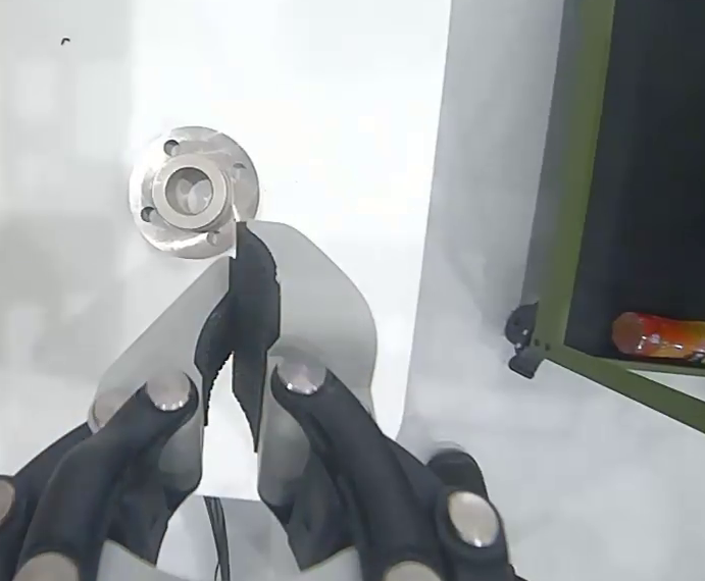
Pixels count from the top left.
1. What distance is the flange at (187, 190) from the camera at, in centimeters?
19cm
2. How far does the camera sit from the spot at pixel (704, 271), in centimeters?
87cm
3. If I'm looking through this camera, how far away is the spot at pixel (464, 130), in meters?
0.90m
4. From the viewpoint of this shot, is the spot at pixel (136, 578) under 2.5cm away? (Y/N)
N
